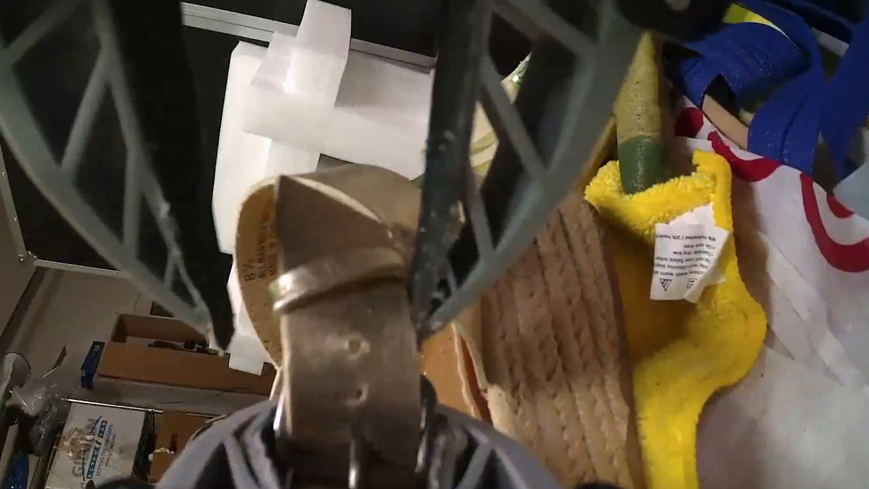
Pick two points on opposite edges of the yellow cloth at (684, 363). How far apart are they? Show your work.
Physical size: about 3.8 cm
Opposite edges: (633, 374), (760, 348)
Size in pixels = sqrt((760 - 633)^2 + (374 - 348)^2) = 130 px
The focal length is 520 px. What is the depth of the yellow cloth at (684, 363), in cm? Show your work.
Depth = focal length * physical size / size in pixels = 520 * 3.8 / 130 = 15.2 cm
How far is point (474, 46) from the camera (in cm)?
6.7
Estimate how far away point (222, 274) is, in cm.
9.1
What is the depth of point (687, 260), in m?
0.15
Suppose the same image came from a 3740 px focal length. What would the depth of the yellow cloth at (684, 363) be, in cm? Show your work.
Depth = focal length * physical size / size in pixels = 3740 * 3.8 / 130 = 109.3 cm
